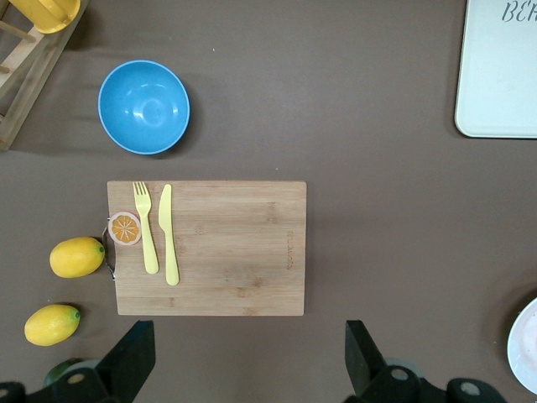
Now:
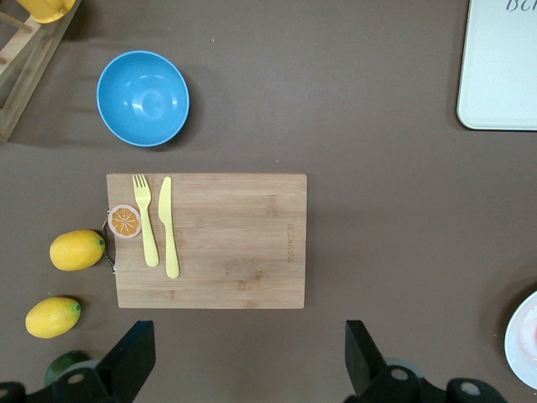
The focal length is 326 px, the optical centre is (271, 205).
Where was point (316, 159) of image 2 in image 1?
[316, 167]
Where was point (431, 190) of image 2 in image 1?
[430, 197]
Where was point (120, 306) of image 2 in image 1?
[119, 313]
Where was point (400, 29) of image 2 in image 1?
[398, 39]
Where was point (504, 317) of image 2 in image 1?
[506, 323]
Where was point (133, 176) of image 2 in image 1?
[134, 184]
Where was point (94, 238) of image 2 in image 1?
[94, 245]
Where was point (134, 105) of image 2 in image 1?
[135, 113]
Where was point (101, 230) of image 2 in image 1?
[102, 237]
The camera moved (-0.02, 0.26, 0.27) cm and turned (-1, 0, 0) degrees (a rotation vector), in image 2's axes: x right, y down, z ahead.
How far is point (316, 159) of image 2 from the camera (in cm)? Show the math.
Same point in image 1: (316, 167)
Lens distortion: small
Without the rotation = (316, 167) rotated by (1, 0, 0) degrees = (316, 161)
Disparity in y = 161 - 159 = 2 px, too small to triangulate
Estimated depth ~ 53.8 cm
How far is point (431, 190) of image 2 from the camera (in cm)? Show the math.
Same point in image 1: (430, 197)
Lens distortion: small
Without the rotation = (430, 197) rotated by (1, 0, 0) degrees = (430, 191)
Disparity in x = 430 - 431 = -1 px, too small to triangulate
Estimated depth ~ 54.7 cm
